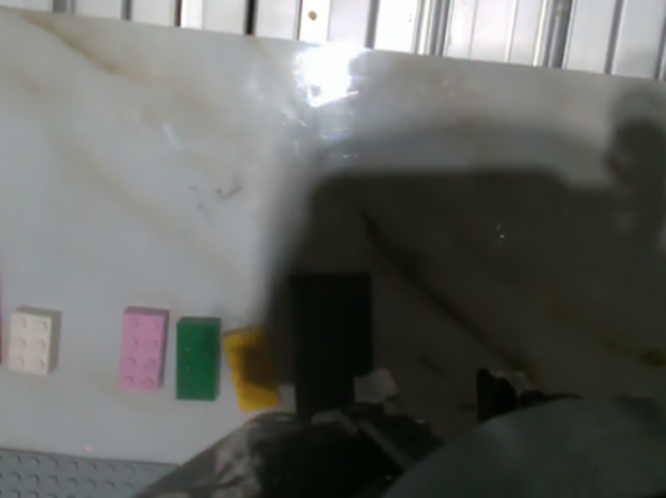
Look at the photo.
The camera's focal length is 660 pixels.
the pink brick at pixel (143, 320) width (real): 1.7 cm
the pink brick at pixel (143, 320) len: 3.3 cm
